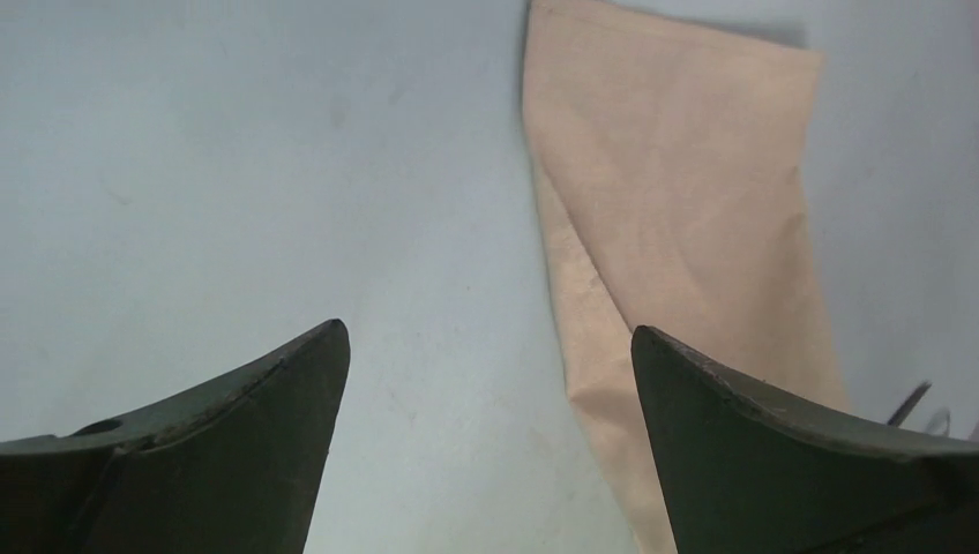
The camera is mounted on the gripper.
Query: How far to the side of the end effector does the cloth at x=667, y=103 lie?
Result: Approximately 113 millimeters to the right.
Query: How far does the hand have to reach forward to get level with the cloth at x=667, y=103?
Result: About 202 millimeters.
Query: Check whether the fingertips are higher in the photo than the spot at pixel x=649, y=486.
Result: Yes.
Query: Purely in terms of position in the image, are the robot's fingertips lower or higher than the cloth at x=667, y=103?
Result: The robot's fingertips are lower in the image.
